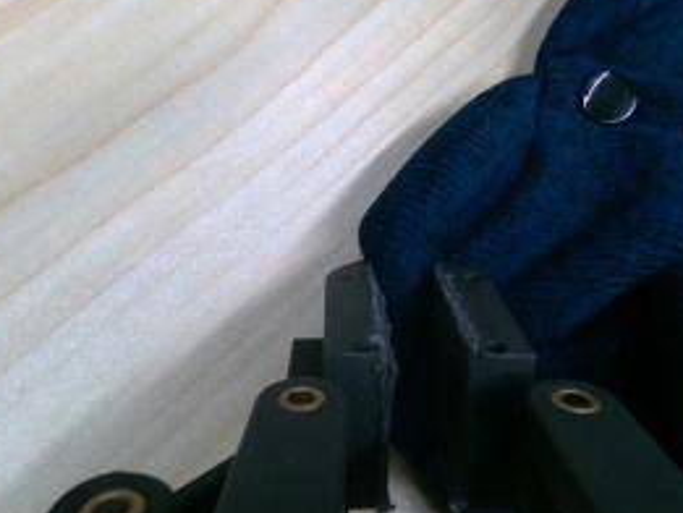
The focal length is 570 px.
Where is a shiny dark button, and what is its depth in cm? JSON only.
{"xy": [608, 98], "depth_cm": 10.7}
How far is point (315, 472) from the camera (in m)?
0.059
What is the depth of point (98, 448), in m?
0.100
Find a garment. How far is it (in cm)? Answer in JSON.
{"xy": [681, 236], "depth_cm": 8.8}
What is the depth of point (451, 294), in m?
0.085
